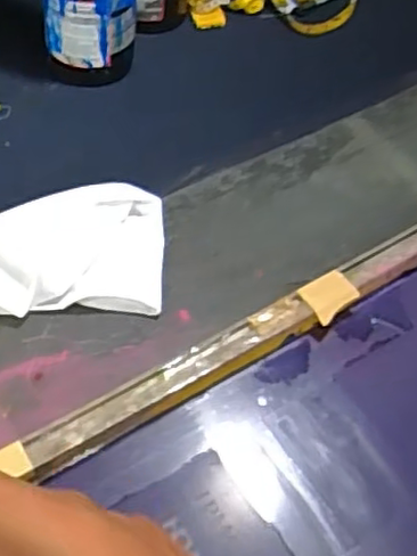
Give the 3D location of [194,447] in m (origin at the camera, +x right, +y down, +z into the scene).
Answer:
(-0.012, 0.125, 0.579)

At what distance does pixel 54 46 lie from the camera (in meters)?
0.80

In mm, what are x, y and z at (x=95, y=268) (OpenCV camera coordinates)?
(-103, -9, 670)

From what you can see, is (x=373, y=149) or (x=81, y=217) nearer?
(x=81, y=217)

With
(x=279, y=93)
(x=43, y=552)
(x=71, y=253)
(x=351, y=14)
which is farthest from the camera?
(x=351, y=14)

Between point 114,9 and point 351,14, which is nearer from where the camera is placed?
point 114,9

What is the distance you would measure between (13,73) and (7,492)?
59.1 cm

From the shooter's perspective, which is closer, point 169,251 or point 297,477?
point 297,477

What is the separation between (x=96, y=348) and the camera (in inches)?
24.75

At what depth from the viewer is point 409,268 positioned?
27.22 inches

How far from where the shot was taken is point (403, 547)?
55.8 cm

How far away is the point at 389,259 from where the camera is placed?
68.0 cm

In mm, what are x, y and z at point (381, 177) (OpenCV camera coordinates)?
(173, -104, 770)

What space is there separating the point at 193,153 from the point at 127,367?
0.833ft

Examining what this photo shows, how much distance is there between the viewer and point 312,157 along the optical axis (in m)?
0.79

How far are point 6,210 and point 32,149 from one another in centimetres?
9.2

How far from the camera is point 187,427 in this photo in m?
0.59

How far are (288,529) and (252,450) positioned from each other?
60 mm

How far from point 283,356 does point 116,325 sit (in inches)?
5.57

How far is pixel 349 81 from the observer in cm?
86.1

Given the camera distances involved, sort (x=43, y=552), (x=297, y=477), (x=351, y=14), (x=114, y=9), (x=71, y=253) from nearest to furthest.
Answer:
(x=43, y=552)
(x=297, y=477)
(x=71, y=253)
(x=114, y=9)
(x=351, y=14)

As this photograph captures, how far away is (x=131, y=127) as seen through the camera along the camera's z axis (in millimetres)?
774

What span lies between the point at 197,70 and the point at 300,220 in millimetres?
259
